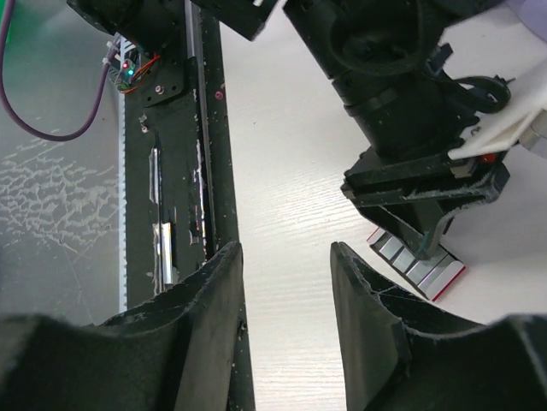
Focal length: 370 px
Query: Does the point at (535,29) appear deeper in the image than the point at (105,275)?
Result: nope
Query: Distance of the point at (536,104) from the lens? Answer in centimeters. No need to be exact.
Result: 14cm
Query: What's the camera's distance to the point at (285,360)? Answer in centimeters. No need to be exact.
Result: 34cm
Query: Which one is more in the foreground, the point at (427,322) or the point at (250,223)?
Result: the point at (427,322)
Query: How far from the point at (285,360) is the point at (535,29)? Answer in centimeters. No need to be exact.
Result: 36cm
Query: How far would I have to move to get from the point at (250,223) to the point at (427,322) in a straight line? Answer in centimeters. No need to be exact.
Result: 32cm
Query: Let me check the distance from the point at (105,275) to the point at (536,104). Answer in centimeters. No need to be exact.
Result: 46cm
Query: In this picture, how far from the camera is the point at (514,306)? Answer in centimeters. No need to be exact.
Result: 27cm
